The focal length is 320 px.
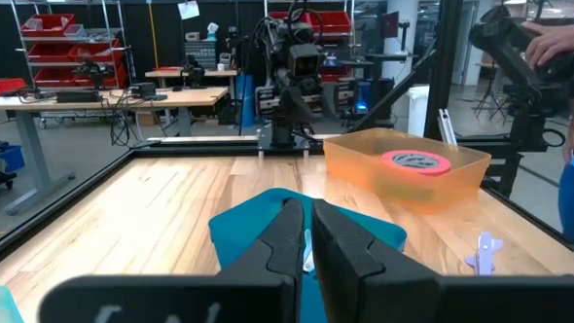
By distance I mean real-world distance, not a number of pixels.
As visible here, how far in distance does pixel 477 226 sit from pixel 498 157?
1.368ft

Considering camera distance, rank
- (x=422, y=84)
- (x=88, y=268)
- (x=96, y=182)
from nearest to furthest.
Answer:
(x=88, y=268), (x=96, y=182), (x=422, y=84)

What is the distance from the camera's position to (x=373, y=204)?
525 millimetres

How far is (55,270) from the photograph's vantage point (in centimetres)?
36.7

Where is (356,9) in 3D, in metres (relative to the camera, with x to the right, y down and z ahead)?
(0.845, -1.857, 3.838)

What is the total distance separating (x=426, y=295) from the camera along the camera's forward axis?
39mm

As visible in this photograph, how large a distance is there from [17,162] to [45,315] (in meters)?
3.84

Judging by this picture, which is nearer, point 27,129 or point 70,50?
point 27,129

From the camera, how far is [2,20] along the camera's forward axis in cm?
402.1

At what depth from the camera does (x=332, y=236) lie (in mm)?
77

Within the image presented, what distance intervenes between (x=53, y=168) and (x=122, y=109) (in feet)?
5.29

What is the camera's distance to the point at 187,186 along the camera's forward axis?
59.7 cm

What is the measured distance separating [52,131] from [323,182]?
4.86m

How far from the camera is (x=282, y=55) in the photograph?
1.894 ft

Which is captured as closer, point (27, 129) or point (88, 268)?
point (88, 268)

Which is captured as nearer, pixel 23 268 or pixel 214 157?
pixel 23 268

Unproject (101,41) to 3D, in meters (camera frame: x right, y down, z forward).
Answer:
(-2.506, -1.625, 4.159)

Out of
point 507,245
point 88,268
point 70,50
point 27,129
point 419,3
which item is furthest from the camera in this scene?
point 70,50

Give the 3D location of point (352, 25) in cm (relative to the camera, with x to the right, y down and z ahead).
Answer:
(79.8, -165.7, 384.5)

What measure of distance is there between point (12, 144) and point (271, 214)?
3.70 m

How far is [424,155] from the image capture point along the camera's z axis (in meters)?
0.60

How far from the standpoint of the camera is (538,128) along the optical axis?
0.77 metres

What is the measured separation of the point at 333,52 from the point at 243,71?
1.15 metres
